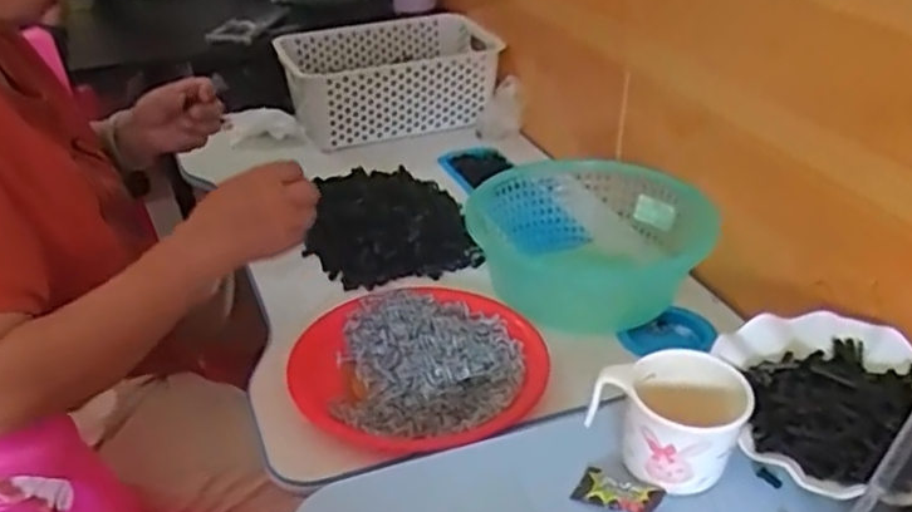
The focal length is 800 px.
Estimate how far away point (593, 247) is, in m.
0.776
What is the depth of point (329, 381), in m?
0.719
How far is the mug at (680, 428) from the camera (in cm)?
53.8
